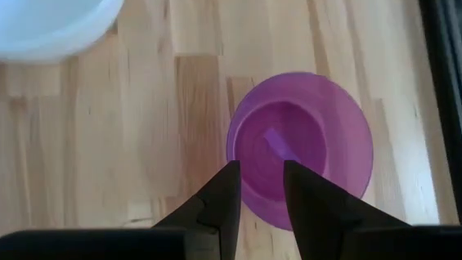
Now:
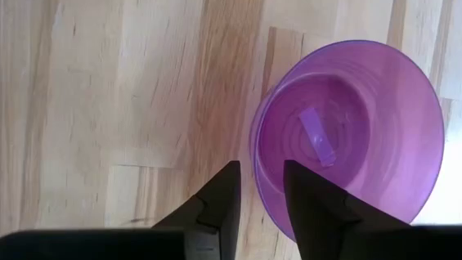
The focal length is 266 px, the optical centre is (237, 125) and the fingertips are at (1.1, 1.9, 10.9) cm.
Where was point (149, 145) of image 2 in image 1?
[155, 181]
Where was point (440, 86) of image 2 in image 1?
[369, 90]
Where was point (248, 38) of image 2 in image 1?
[213, 88]
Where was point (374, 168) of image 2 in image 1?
[333, 164]
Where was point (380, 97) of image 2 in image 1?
[323, 110]
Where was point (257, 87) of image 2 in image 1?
[226, 123]
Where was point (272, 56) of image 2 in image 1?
[233, 97]
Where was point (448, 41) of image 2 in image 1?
[363, 56]
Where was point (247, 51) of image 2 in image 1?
[213, 97]
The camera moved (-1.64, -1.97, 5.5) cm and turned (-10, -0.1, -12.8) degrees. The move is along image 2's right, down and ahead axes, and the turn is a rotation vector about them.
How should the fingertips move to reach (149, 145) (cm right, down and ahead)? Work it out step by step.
In image 1: (155, 181)
Lens distortion: small
With the camera's turn undone = (155, 181) rotated by (10, 0.1, 12.8) degrees = (152, 115)
Disparity in y = 115 - 145 = -30 px
Pixels from centre = 115 - 125 = -10 px
Depth = (focal length × move down - pixels from centre × move ahead) / disparity = (266 × (-1.97) - (-10) × 5.5) / (-30) = (-524.02 - (-55)) / (-30) = -469.02 / (-30) = 15.6 cm
Right of the camera = (x - centre x) × depth / focal length = (149 - 237) × 15.6 / 266 = -5.2 cm
Down from the camera = (y - centre y) × depth / focal length = (145 - 125) × 15.6 / 266 = 1.2 cm
From the fingertips = (right, down, depth) - fingertips = (-5.2, 1.2, 15.6) - (1.1, 1.9, 10.9) = (-6.3, -0.7, 4.7) cm
Between the fingers? no
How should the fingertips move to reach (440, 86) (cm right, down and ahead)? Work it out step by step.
In image 1: (369, 90)
Lens distortion: small
With the camera's turn undone = (369, 90) rotated by (10, 0.1, 12.8) degrees = (383, 73)
Disparity in x = 383 - 440 = -57 px
Pixels from centre = 383 - 237 = 146 px
Depth = (focal length × move right - pixels from centre × move ahead) / disparity = (266 × (-1.64) - 146 × 5.5) / (-57) = (-436.24 - 803) / (-57) = -1239.24 / (-57) = 21.7 cm
Right of the camera ≈ 16.8 cm
Down from the camera ≈ -3.2 cm
From the fingertips = (right, down, depth) - fingertips = (16.8, -3.2, 21.7) - (1.1, 1.9, 10.9) = (15.7, -5.1, 10.8) cm
Between the fingers? no
